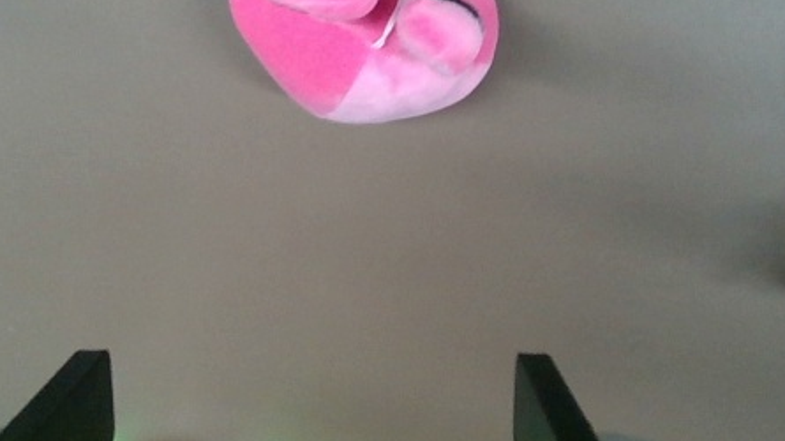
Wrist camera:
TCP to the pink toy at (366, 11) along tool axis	21.3 cm
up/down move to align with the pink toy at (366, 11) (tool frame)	up by 11.2 cm
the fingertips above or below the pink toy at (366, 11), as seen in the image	below
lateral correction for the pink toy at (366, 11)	right
